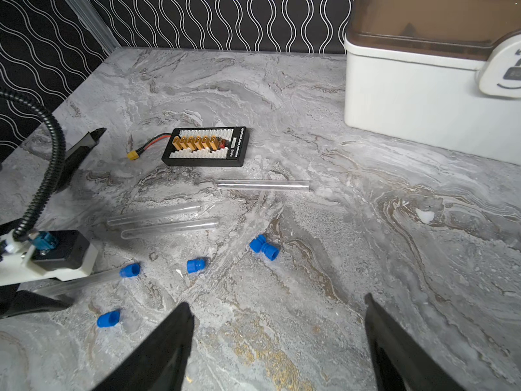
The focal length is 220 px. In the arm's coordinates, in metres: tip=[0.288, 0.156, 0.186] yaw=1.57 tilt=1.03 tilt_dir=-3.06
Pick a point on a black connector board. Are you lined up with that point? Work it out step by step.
Black connector board: at (211, 147)
Spot straight below the gripper: (304, 330)
Gap right in the image ≈ -0.144 m
Gap up in the image ≈ 0.250 m
Image right, in the arm's axes = (cos(yaw), sin(yaw)) = (cos(1.57), sin(1.57)) = (0.001, 1.000)
Image up, in the arm's axes = (-sin(yaw), cos(yaw)) = (-1.000, 0.001)
Move = gap right × image right + gap up × image up = -0.144 × (0.001, 1.000) + 0.250 × (-1.000, 0.001) = (-0.250, -0.144) m
Goal = tip + move = (0.288, 0.156) + (-0.250, -0.144) = (0.038, 0.012) m
Distance to move = √((-0.250)² + (-0.144)²) = 0.289 m
Lined up (within 0.02 m)? 0.289 ≥ 0.02, so no
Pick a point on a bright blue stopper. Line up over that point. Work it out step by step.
Bright blue stopper: at (196, 265)
Spot straight below the gripper: (304, 330)
Gap right in the image ≈ -0.137 m
Gap up in the image ≈ 0.068 m
Image right, in the arm's axes = (cos(yaw), sin(yaw)) = (cos(1.57), sin(1.57)) = (0.001, 1.000)
Image up, in the arm's axes = (-sin(yaw), cos(yaw)) = (-1.000, 0.001)
Move = gap right × image right + gap up × image up = -0.137 × (0.001, 1.000) + 0.068 × (-1.000, 0.001) = (-0.068, -0.137) m
Goal = tip + move = (0.288, 0.156) + (-0.068, -0.137) = (0.220, 0.019) m
Distance to move = √((-0.068)² + (-0.137)²) = 0.153 m
Lined up before moving (within 0.02 m)? 0.153 ≥ 0.02, so no
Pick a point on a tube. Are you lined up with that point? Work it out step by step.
Tube: at (142, 232)
Spot straight below the gripper: (304, 330)
Gap right in the image ≈ -0.240 m
Gap up in the image ≈ 0.119 m
Image right, in the arm's axes = (cos(yaw), sin(yaw)) = (cos(1.57), sin(1.57)) = (0.001, 1.000)
Image up, in the arm's axes = (-sin(yaw), cos(yaw)) = (-1.000, 0.001)
Move = gap right × image right + gap up × image up = -0.240 × (0.001, 1.000) + 0.119 × (-1.000, 0.001) = (-0.119, -0.240) m
Goal = tip + move = (0.288, 0.156) + (-0.119, -0.240) = (0.169, -0.084) m
Distance to move = √((-0.119)² + (-0.240)²) = 0.268 m
Lined up (within 0.02 m)? 0.268 ≥ 0.02, so no
